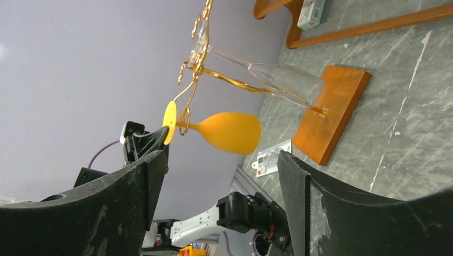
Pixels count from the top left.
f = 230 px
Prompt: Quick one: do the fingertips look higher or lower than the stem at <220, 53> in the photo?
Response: The fingertips are lower in the photo.

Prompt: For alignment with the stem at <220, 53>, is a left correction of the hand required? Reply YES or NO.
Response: YES

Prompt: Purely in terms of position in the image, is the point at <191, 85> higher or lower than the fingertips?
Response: The point at <191, 85> is higher in the image.

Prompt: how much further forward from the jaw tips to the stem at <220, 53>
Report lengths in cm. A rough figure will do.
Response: Roughly 24 centimeters ahead of the tips.

